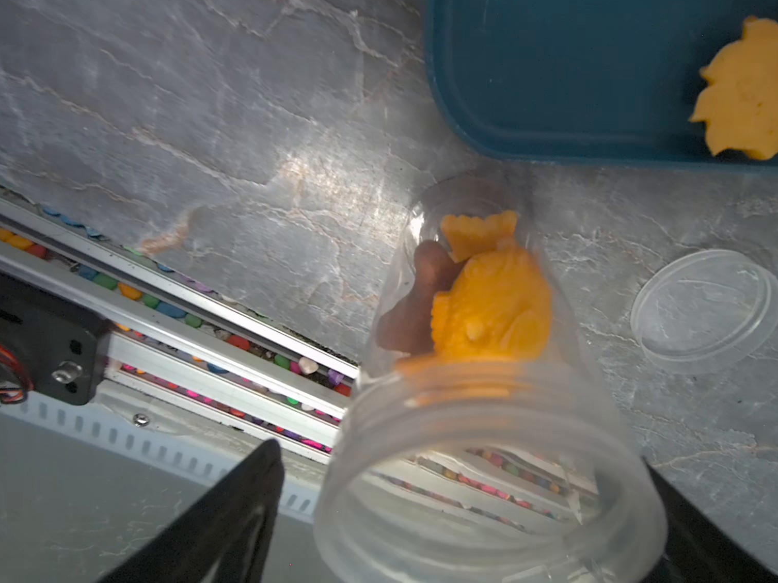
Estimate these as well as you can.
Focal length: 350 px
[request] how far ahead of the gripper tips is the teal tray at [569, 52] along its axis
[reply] About 8.8 cm along the axis.
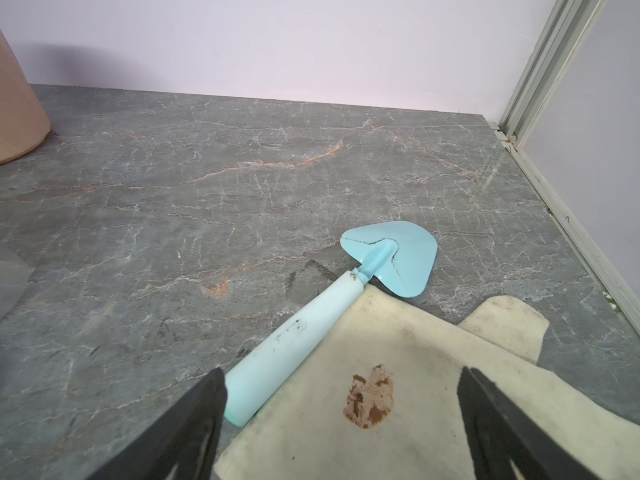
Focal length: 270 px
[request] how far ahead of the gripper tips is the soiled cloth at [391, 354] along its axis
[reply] About 5.6 cm along the axis.
